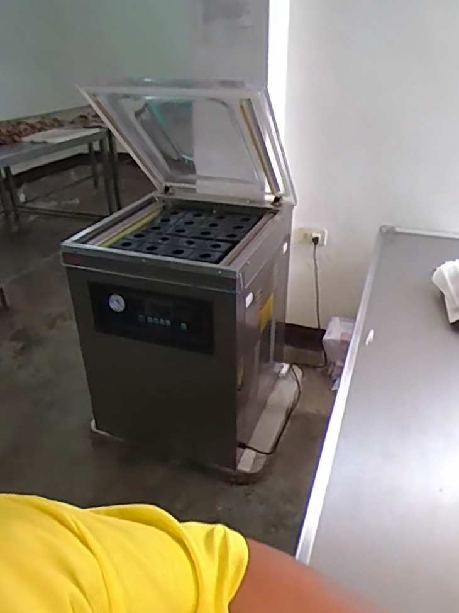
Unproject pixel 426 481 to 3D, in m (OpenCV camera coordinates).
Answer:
(0.282, 0.251, 0.689)

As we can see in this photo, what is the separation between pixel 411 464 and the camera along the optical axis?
2.356 ft

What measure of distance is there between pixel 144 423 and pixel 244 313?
539 mm

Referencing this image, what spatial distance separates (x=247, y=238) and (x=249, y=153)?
282 millimetres

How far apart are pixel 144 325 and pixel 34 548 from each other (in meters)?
1.340

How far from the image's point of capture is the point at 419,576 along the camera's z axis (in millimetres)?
565

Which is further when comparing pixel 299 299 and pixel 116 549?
pixel 299 299

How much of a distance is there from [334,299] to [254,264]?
903 mm

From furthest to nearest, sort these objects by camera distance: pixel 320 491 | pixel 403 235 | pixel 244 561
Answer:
1. pixel 403 235
2. pixel 320 491
3. pixel 244 561

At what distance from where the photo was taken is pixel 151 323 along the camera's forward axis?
152.1 cm

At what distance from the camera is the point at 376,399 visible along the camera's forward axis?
84.0 centimetres

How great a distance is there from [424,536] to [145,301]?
1046mm

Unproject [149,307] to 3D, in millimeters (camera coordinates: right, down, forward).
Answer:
(-248, 3, 1488)

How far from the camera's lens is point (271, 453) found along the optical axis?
5.819 ft

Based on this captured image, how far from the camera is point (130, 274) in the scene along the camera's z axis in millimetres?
1409

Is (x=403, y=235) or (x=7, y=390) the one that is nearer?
(x=403, y=235)

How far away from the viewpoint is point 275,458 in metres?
1.756

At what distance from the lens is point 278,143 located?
5.048ft

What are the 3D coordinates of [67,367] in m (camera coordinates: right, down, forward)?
(-0.721, 0.273, 2.145)

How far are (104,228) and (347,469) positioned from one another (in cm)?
119.7

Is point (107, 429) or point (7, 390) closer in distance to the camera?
point (107, 429)

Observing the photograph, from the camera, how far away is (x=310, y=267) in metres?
2.214

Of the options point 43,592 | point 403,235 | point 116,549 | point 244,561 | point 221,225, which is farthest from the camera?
point 221,225
